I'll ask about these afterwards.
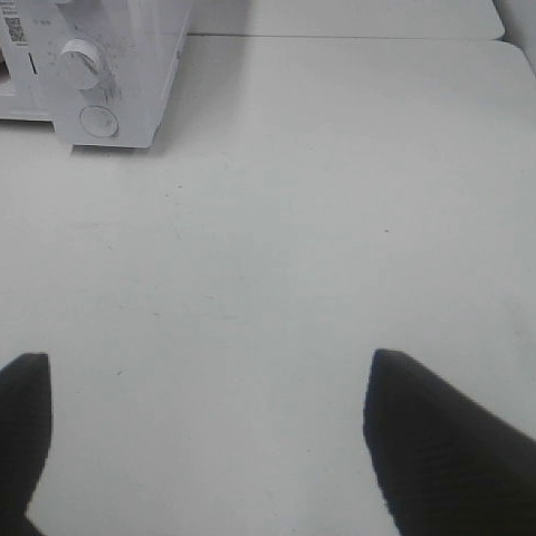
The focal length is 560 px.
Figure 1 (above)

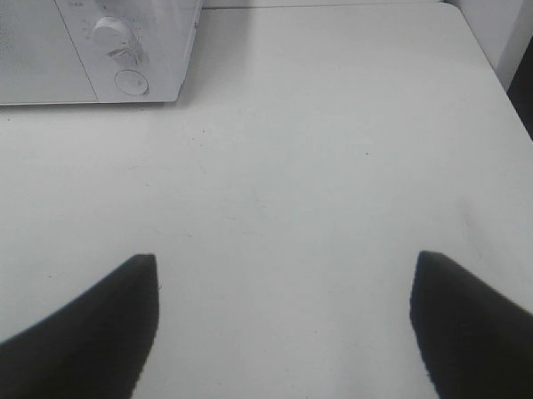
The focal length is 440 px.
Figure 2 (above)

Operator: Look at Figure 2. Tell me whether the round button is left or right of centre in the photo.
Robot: Left.
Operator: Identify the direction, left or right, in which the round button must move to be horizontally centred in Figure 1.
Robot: Right.
